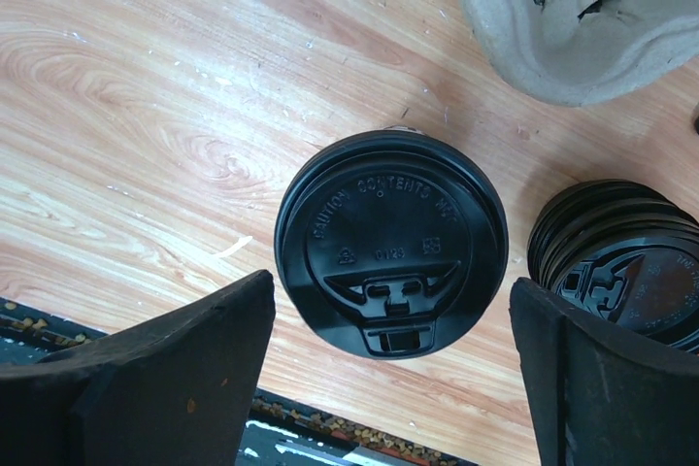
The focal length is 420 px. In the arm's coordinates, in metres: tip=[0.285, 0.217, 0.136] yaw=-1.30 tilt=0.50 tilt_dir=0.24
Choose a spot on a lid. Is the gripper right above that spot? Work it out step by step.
Lid: pixel (391, 241)
Going straight down, the gripper lands at: (391, 277)
Error right in the image ~ 0.001 m
Error up in the image ~ 0.014 m
Image right, in the arm's axes = (cos(yaw), sin(yaw)) = (cos(-1.30), sin(-1.30)) = (0.267, -0.964)
Image up, in the arm's axes = (-sin(yaw), cos(yaw)) = (0.964, 0.267)
Move = error right * image right + error up * image up = 0.001 * (0.267, -0.964) + 0.014 * (0.964, 0.267) = (0.014, 0.003) m
New position = tip + move = (0.285, 0.217) + (0.014, 0.003) = (0.299, 0.220) m
Length of the move = sqrt(0.014**2 + 0.003**2) = 0.014 m
Lined up (within 0.02 m)? 0.014 < 0.02, so yes
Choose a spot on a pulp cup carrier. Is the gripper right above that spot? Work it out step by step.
Pulp cup carrier: pixel (602, 49)
Going straight down, the gripper lands at: (391, 277)
Error right in the image ~ 0.087 m
Error up in the image ~ 0.078 m
Image right, in the arm's axes = (cos(yaw), sin(yaw)) = (cos(-1.30), sin(-1.30)) = (0.267, -0.964)
Image up, in the arm's axes = (-sin(yaw), cos(yaw)) = (0.964, 0.267)
Move = error right * image right + error up * image up = 0.087 * (0.267, -0.964) + 0.078 * (0.964, 0.267) = (0.098, -0.063) m
New position = tip + move = (0.285, 0.217) + (0.098, -0.063) = (0.383, 0.154) m
Length of the move = sqrt(0.098**2 + (-0.063)**2) = 0.117 m
Lined up (within 0.02 m)? 0.117 >= 0.02, so no
